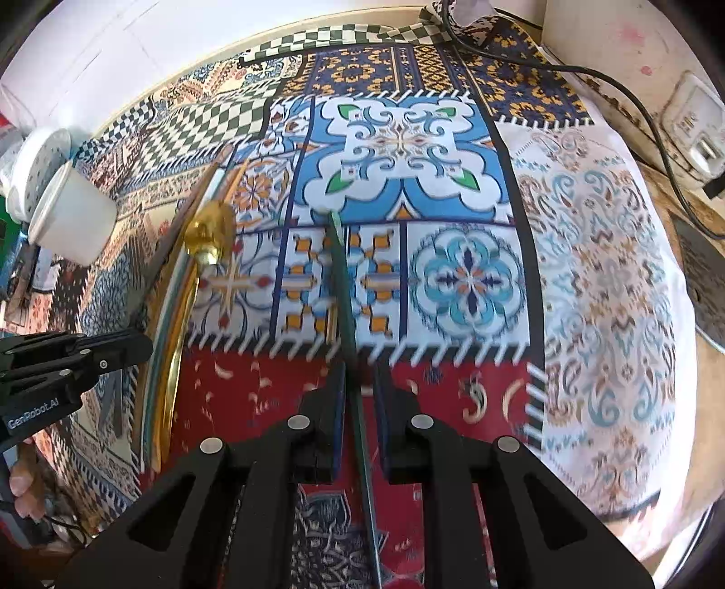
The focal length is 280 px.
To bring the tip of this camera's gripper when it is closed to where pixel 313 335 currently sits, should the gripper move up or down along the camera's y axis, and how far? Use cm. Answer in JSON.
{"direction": "up", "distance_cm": 1.9}

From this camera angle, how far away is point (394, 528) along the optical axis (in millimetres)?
102

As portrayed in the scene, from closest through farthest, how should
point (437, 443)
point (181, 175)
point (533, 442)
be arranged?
1. point (437, 443)
2. point (533, 442)
3. point (181, 175)

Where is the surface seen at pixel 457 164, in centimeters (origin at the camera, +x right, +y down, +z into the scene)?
(6.3, -8.2, 14.8)

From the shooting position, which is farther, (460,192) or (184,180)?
(184,180)

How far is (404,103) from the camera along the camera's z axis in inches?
6.88

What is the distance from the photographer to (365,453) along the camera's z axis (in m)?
0.12

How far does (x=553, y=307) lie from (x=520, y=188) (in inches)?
2.93

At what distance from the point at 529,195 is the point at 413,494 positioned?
17.5 centimetres

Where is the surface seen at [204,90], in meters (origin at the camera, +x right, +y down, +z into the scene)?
(-0.190, -0.265, 0.241)

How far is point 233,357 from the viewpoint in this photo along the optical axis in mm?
142

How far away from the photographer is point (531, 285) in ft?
0.40

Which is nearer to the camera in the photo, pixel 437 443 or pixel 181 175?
pixel 437 443

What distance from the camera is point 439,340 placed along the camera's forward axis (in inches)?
4.92

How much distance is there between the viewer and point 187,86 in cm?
23.7

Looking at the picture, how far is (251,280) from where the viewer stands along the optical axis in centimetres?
15.2

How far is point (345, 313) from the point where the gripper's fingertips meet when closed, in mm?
31

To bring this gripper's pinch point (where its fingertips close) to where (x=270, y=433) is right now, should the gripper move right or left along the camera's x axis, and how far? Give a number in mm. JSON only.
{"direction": "left", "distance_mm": 25}

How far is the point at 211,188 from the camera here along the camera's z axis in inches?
7.10

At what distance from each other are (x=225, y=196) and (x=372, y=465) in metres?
0.19

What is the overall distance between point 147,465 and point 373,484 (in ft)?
0.52

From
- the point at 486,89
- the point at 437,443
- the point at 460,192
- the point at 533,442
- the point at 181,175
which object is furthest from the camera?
the point at 181,175

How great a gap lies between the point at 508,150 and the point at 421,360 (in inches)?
5.83

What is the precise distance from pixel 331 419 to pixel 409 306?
7.2 cm

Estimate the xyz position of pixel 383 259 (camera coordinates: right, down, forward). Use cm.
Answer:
(1.5, -2.0, 14.0)

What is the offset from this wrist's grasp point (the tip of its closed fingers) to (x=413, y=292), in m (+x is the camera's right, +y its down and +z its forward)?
(0.027, -0.040, 0.004)
